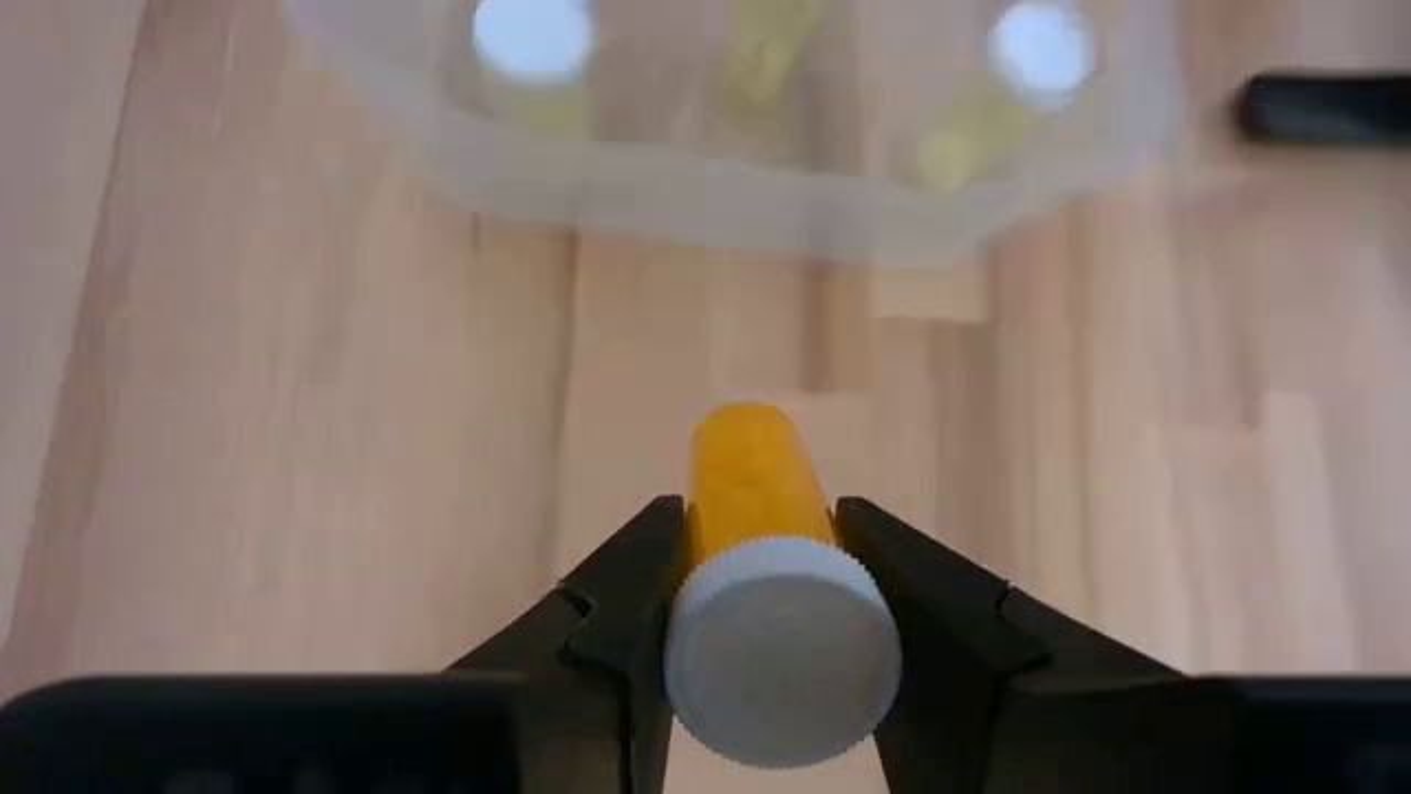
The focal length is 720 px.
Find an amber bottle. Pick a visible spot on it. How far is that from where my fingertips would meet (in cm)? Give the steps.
Where the fingertips would meet: pixel (770, 524), depth ≈ 10.9 cm
Amber bottle: pixel (768, 578), depth ≈ 7.6 cm
Forward = object depth - fingertip depth = 7.6 - 10.9 = -3.3 cm
Right of the fingertips ≈ -0.3 cm
Down from the fingertips ≈ 0.0 cm
Straight-line distance = sqrt(forward^2 + right^2 + down^2) = sqrt((-3.3)^2 + (-0.3)^2 + 0.0^2) = 3.3 cm
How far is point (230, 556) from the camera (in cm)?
19.4
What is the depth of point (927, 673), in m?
0.075
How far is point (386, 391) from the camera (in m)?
0.208
